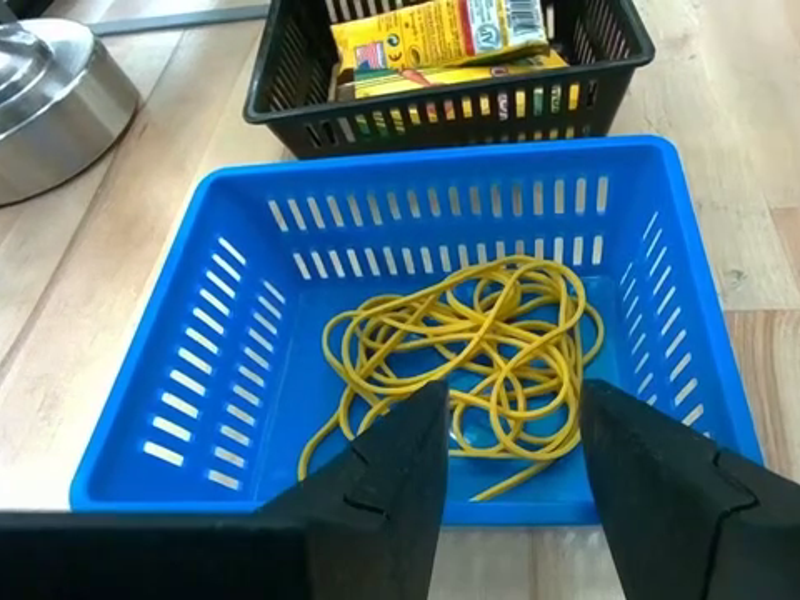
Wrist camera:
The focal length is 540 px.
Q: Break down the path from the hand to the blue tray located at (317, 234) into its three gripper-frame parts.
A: left 0.065 meters, up 0.013 meters, forward 0.096 meters
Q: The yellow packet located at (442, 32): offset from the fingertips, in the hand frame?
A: left 0.022 meters, up 0.087 meters, forward 0.159 meters
